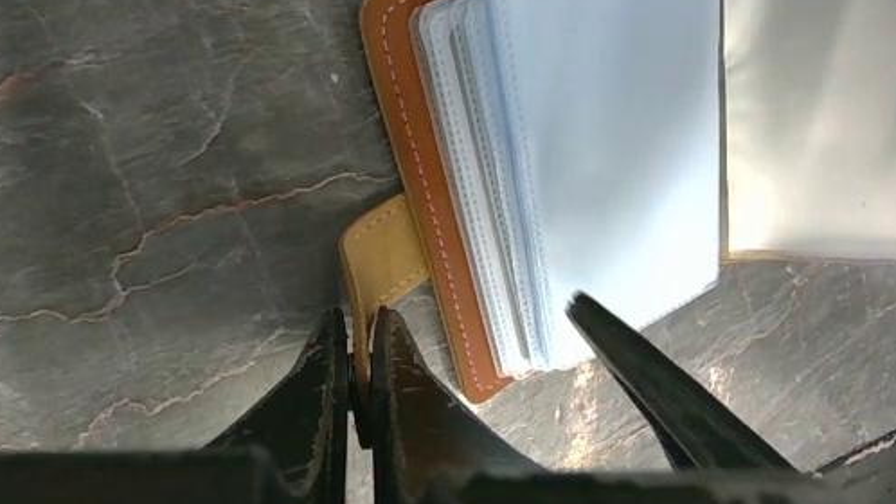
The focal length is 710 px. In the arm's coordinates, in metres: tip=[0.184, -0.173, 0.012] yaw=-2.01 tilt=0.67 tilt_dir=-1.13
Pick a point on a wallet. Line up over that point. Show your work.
Wallet: pixel (776, 155)
Spot straight below the gripper: (351, 321)
Error right in the image: about 0.099 m
Error up in the image: about 0.031 m
Image right, in the arm's axes = (cos(yaw), sin(yaw)) = (cos(-2.01), sin(-2.01)) = (-0.425, -0.905)
Image up, in the arm's axes = (-sin(yaw), cos(yaw)) = (0.905, -0.425)
Move = error right * image right + error up * image up = 0.099 * (-0.425, -0.905) + 0.031 * (0.905, -0.425) = (-0.014, -0.103) m
Goal = tip + move = (0.184, -0.173) + (-0.014, -0.103) = (0.170, -0.276) m
Length of the move = sqrt((-0.014)^2 + (-0.103)^2) = 0.104 m
Lined up before the move (within 0.02 m)? 0.104 >= 0.02, so no
